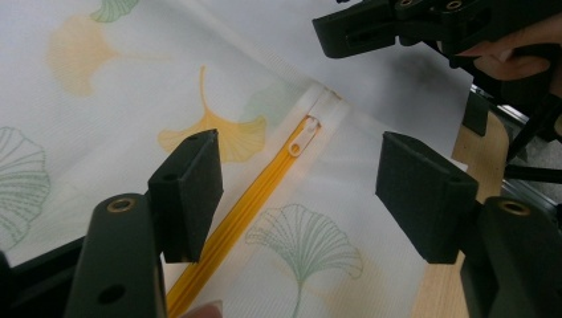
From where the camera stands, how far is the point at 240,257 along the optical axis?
130 millimetres

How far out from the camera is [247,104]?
0.166m

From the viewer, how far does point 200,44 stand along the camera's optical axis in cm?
17.7

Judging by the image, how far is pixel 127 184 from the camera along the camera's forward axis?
131mm

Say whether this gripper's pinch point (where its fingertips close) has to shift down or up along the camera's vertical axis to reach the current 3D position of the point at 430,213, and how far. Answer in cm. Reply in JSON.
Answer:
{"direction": "down", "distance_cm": 2.0}

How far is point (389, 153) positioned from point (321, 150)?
0.067 m

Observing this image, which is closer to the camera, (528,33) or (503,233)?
(503,233)

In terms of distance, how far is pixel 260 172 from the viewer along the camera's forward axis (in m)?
0.150

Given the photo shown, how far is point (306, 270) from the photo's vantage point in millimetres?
135

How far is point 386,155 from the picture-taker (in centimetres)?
10.2

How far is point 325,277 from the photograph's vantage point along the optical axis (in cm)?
13.6

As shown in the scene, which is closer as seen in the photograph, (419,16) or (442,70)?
(419,16)

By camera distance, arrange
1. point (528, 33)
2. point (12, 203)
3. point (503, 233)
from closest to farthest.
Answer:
point (503, 233) → point (12, 203) → point (528, 33)

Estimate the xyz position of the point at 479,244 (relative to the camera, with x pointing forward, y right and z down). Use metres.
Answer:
(0.071, 0.049, 0.021)

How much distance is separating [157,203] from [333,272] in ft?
0.321

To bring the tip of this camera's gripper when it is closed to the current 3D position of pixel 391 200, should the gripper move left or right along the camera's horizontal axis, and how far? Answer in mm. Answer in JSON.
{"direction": "right", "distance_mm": 34}

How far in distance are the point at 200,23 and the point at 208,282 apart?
0.514 ft

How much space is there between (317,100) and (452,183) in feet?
0.388

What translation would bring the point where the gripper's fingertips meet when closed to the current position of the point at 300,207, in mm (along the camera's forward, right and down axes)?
(39, 5, 29)

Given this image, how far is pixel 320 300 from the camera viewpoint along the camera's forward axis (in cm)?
13.1

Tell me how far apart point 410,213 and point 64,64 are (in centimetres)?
17.6

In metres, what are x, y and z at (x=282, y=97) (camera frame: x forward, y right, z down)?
(0.176, 0.001, -0.038)

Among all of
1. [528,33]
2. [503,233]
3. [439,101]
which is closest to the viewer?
[503,233]

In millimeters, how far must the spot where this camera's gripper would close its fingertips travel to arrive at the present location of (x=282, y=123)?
61

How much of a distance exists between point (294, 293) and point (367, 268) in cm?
4.0

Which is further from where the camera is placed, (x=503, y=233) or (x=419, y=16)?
(x=419, y=16)

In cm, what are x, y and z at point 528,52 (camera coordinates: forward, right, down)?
(16.4, 14.2, -6.2)
